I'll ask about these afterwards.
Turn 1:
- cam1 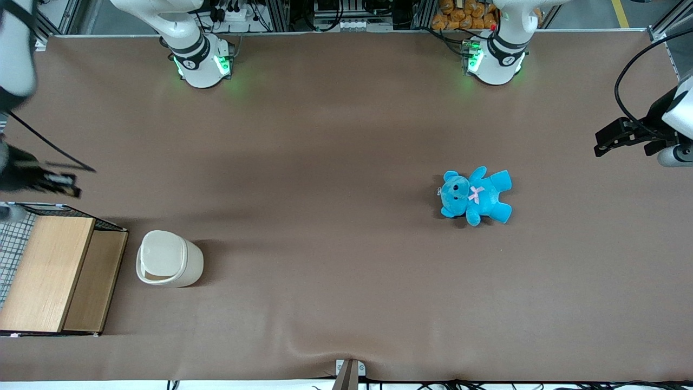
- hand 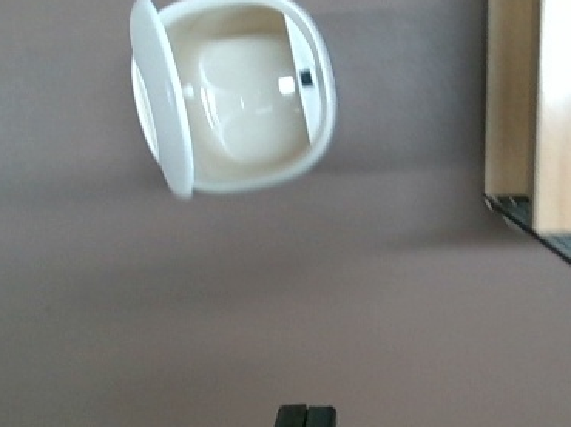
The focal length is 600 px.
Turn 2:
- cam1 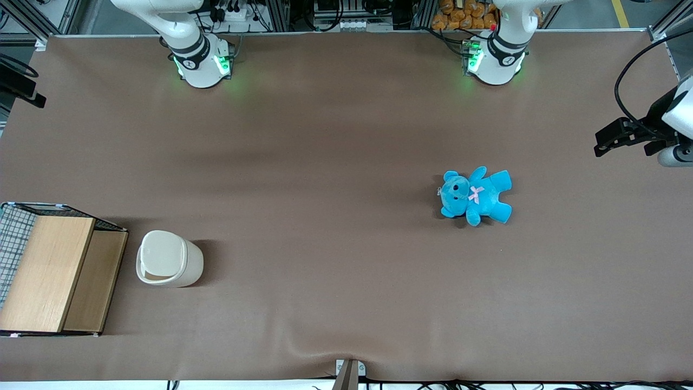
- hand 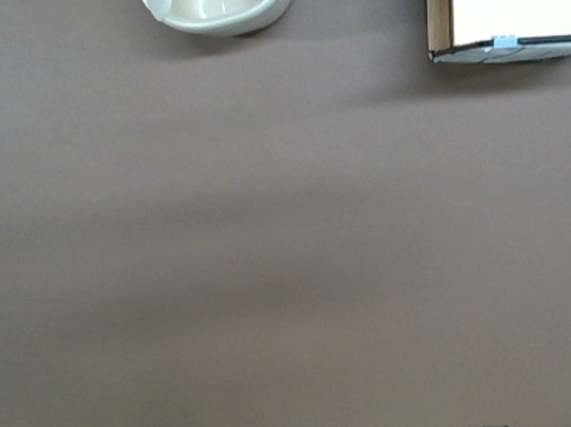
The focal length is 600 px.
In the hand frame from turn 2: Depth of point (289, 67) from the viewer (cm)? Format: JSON {"result_cm": 63.9}
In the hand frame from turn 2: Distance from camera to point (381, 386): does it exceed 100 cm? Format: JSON {"result": false}
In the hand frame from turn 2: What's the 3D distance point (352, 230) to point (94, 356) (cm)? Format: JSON {"result_cm": 35.2}
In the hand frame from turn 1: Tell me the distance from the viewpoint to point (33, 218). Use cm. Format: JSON {"result_cm": 58.3}
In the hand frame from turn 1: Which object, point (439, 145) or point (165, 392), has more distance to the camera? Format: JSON {"result": "point (165, 392)"}
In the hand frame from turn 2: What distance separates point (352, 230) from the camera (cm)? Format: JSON {"result_cm": 67.3}
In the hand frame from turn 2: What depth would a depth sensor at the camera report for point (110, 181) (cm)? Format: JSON {"result_cm": 69.1}
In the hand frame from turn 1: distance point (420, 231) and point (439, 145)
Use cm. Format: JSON {"result_cm": 8.1}
